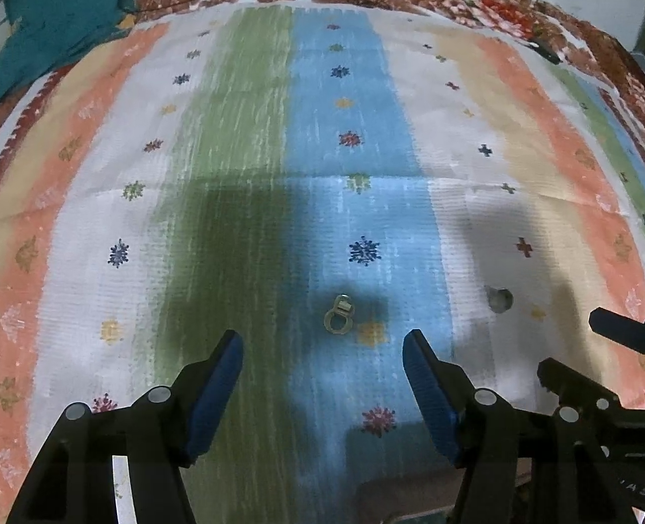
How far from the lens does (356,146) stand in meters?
0.26

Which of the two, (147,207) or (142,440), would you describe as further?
(147,207)

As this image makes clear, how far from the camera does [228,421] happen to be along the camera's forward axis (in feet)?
0.54

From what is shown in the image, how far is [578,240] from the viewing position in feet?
0.77

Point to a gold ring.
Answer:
(340, 318)

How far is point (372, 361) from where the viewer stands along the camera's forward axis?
0.19 m

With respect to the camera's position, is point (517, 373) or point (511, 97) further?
point (511, 97)

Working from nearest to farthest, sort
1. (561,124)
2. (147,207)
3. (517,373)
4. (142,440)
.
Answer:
(142,440)
(517,373)
(147,207)
(561,124)

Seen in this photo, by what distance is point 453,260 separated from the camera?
218 millimetres

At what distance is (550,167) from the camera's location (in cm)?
27.3

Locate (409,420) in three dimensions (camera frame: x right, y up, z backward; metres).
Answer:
(0.056, -0.102, -0.174)

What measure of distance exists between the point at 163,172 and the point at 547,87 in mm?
591

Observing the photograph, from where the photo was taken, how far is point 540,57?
422 mm

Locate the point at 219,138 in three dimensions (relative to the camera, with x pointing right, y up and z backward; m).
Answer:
(-0.093, 0.112, -0.255)

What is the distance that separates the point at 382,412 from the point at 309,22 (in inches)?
19.40

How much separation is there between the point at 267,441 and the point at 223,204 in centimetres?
17.1

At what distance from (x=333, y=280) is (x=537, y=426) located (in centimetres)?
15.9

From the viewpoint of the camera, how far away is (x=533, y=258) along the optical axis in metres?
0.22
